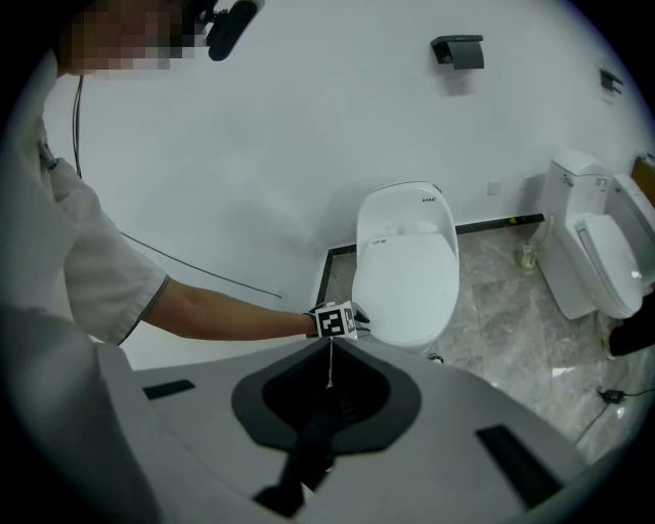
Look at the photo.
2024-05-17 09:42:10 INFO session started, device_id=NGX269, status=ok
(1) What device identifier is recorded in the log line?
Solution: NGX269
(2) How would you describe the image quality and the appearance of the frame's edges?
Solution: Fairly clear, with wide-angle distortion and dark corners.
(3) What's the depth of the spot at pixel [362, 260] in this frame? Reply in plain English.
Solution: Along the camera's viewing axis, the spot at pixel [362, 260] is 26.1 inches out.
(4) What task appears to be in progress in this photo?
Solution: Possibly handling or cleaning a toilet.
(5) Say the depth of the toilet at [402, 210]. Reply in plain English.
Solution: The toilet at [402, 210] is at a depth of 22.7 inches.
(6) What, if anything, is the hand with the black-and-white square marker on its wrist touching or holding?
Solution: The hand is beside the edge of a white toilet, but it is unclear whether it is touching or holding anything.
